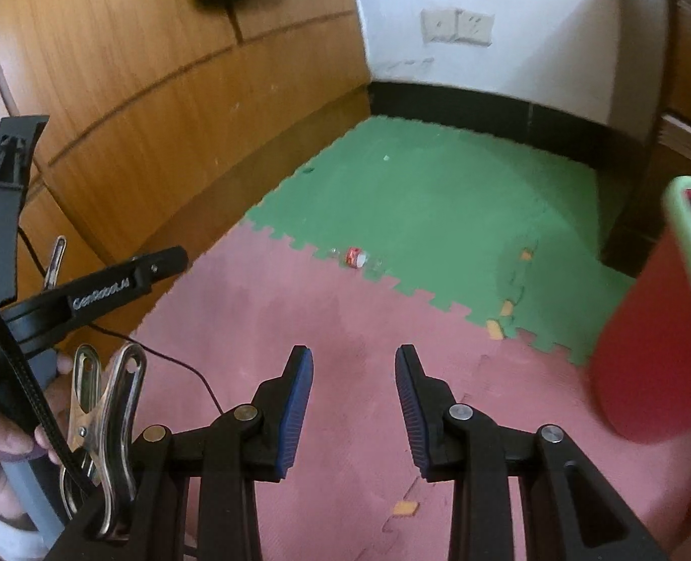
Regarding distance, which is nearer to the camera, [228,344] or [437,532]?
[437,532]

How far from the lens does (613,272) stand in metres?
0.382

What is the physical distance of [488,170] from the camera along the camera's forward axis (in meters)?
0.599

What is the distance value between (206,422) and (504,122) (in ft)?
2.961

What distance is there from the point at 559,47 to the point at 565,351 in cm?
64.2

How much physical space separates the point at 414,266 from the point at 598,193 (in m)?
0.487

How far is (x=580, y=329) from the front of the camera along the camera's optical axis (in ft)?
1.134

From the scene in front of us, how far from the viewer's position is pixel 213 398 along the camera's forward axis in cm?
39.5

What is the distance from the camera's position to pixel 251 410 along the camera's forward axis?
81mm

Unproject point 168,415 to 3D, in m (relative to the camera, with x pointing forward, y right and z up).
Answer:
(0.389, -0.274, -0.209)

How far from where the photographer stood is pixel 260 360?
1.391 feet

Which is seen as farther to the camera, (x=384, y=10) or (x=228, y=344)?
(x=384, y=10)

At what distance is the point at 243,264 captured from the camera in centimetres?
55.5

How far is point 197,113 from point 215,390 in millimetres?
449

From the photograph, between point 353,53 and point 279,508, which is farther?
point 353,53

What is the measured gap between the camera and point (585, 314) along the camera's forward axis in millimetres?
357

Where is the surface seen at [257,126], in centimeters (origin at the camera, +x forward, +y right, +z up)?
(54.6, -17.8, 30.6)

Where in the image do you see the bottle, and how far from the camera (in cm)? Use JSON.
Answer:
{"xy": [356, 257], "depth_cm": 47.4}
